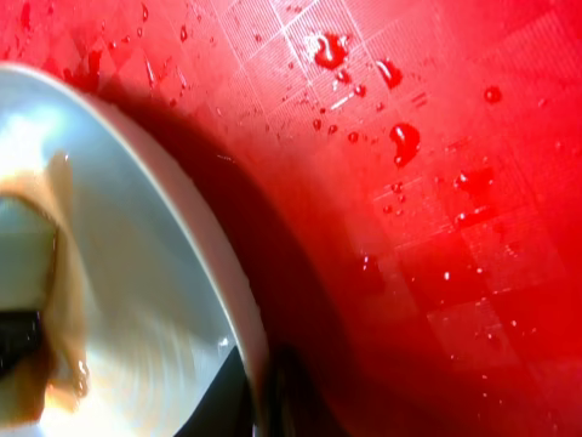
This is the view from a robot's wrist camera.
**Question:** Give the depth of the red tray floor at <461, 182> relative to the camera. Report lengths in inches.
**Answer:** It's roughly 2.7 in from the lens.

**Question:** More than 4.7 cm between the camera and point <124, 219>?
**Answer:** yep

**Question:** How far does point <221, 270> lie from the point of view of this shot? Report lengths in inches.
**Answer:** Depth: 3.5 in.

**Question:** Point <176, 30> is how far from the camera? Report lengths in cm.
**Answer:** 9.4 cm, roughly.

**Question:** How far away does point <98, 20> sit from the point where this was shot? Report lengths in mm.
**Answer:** Roughly 108 mm.

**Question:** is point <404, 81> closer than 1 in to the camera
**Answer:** nope

